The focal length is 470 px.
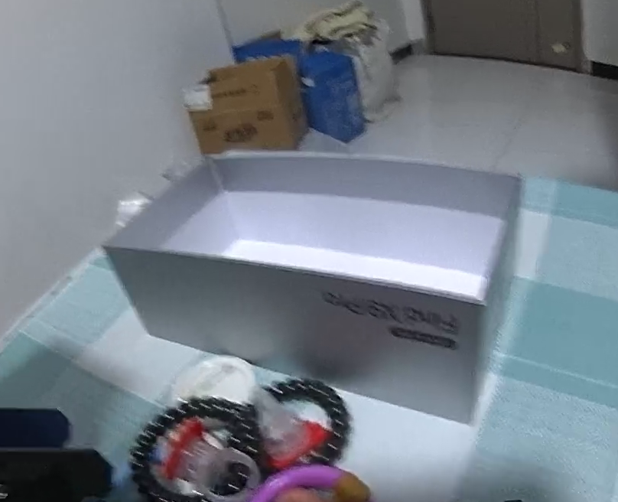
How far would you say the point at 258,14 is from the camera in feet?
4.704

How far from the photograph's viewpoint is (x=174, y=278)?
0.204m

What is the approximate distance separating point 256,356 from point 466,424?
0.098 meters

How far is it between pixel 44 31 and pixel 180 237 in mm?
936

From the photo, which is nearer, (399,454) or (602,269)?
(399,454)

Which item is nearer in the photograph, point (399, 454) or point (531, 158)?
point (399, 454)

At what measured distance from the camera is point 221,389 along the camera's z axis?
0.204 meters

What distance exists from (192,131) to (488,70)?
1.483 metres

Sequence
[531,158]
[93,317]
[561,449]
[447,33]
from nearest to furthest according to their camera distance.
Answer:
[561,449] < [93,317] < [531,158] < [447,33]

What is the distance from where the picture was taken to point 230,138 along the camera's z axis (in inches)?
47.29

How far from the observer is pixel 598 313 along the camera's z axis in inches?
7.91

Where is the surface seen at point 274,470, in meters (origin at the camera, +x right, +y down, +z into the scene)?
(-0.013, 0.080, 0.160)

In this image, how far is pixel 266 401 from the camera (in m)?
0.164

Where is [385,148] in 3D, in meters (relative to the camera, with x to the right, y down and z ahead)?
(0.232, -0.322, 1.428)

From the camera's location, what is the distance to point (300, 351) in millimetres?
192

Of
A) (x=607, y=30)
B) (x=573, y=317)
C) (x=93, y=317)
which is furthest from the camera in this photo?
(x=607, y=30)

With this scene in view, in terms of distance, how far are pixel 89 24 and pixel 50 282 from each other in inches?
24.82

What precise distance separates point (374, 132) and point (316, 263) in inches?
53.54

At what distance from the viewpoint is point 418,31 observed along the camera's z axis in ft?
7.756

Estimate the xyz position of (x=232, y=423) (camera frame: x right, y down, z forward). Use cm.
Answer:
(-3.0, 6.6, 17.3)

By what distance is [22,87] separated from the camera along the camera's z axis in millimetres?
854

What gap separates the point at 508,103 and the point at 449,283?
5.514 ft
